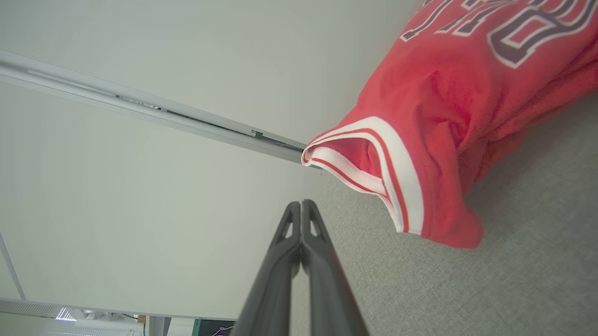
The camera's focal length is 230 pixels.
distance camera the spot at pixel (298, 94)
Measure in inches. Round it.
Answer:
26 inches from the camera.
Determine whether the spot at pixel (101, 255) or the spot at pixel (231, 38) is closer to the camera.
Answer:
The spot at pixel (231, 38) is the nearer one.
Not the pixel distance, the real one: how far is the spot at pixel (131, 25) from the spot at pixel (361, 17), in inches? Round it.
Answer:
approx 22 inches
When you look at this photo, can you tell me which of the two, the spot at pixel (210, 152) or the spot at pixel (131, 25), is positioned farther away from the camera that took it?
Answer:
The spot at pixel (210, 152) sits farther back.
